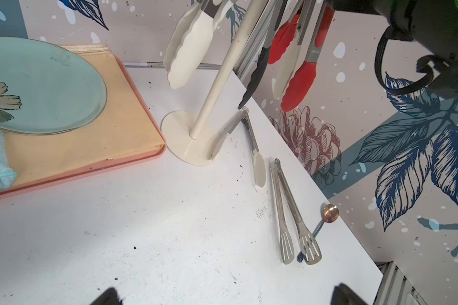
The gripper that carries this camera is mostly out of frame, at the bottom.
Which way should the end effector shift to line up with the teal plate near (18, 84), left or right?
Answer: Left
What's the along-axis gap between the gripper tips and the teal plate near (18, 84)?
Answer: 303 mm
